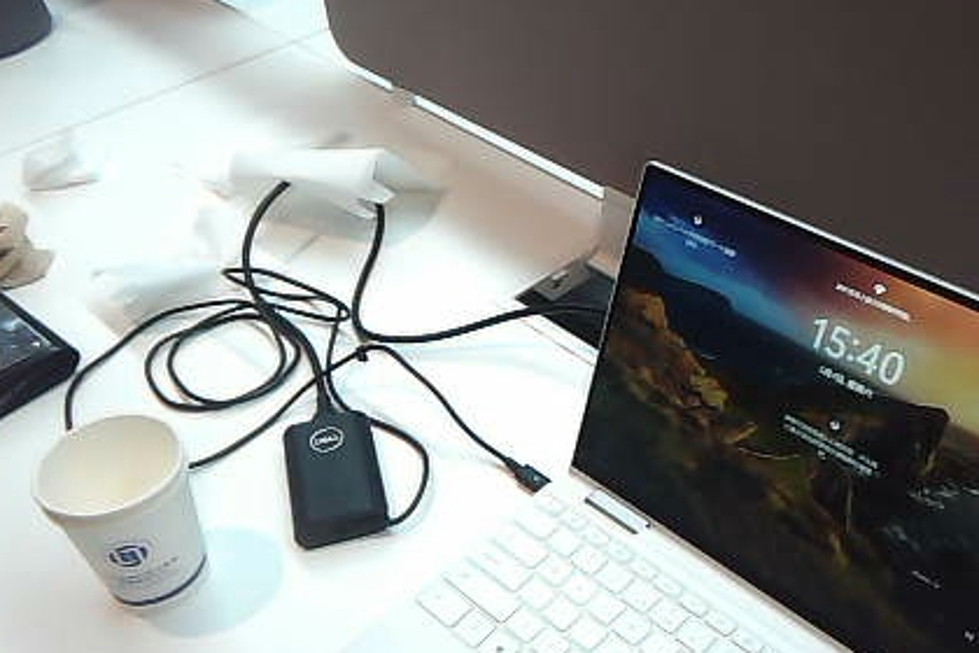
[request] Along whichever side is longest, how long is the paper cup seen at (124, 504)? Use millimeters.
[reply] approx. 112 mm
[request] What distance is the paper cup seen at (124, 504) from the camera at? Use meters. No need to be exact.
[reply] approx. 0.53 m
